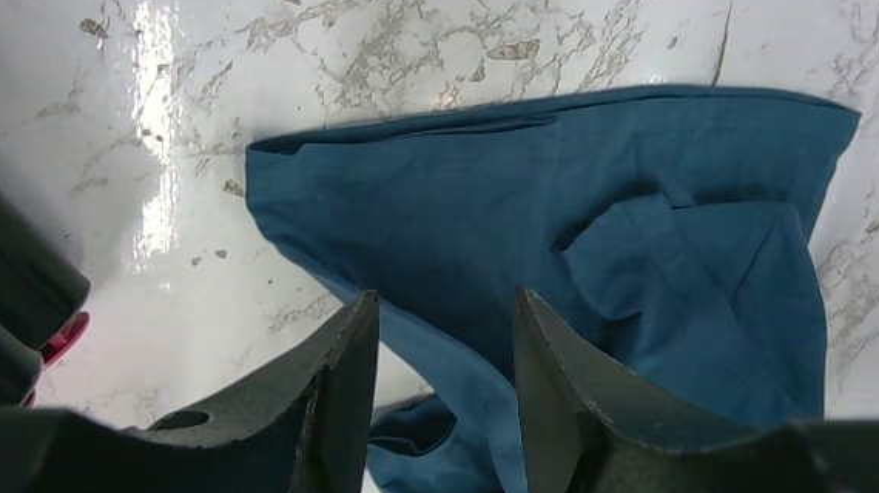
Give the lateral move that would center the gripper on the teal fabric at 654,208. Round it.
11 cm right.
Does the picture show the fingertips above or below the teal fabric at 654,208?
Below.
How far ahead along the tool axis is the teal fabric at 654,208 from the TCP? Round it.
Approx. 13 cm.
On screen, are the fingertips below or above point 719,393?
Above.
